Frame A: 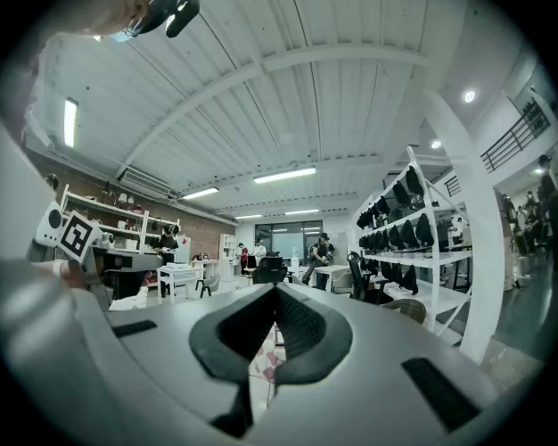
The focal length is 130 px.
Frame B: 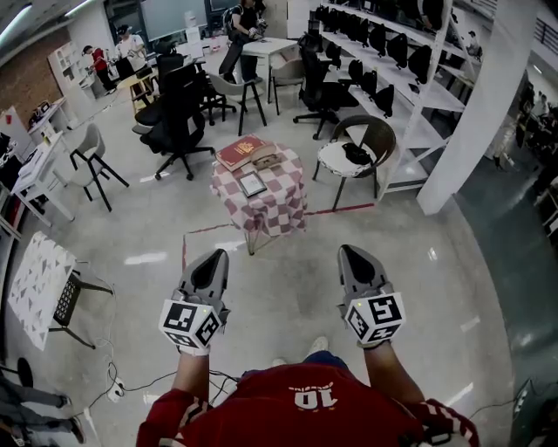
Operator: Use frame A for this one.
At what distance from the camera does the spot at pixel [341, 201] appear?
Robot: 4.09 m
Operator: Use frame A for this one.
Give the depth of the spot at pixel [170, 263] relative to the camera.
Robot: 2.15 m
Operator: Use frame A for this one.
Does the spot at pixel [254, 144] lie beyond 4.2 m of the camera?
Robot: No
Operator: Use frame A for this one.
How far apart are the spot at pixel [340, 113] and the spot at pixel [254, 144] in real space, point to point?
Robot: 1.40 m
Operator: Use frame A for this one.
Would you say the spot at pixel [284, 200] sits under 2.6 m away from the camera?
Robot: No
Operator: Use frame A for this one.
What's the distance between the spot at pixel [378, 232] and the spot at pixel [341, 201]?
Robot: 2.62 m
